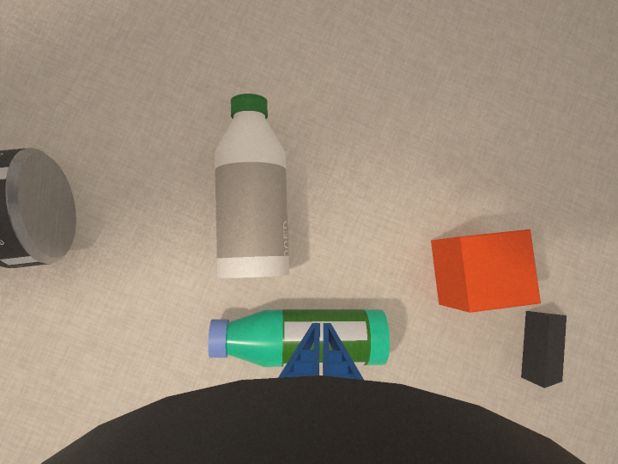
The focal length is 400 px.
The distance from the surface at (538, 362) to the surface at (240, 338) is 10.1 in.
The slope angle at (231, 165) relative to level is 28°.
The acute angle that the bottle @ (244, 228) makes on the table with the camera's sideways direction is 88°.
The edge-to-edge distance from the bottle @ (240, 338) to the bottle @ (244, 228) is 1.1 in.
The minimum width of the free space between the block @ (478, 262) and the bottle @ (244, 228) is 5.2 in.
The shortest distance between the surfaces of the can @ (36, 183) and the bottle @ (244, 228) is 4.5 in.
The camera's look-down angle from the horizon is 83°.
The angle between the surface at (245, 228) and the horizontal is 8°.
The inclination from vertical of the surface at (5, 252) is 39°.
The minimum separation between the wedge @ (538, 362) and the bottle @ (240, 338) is 5.4 in.
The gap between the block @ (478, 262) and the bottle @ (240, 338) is 2.3 in.
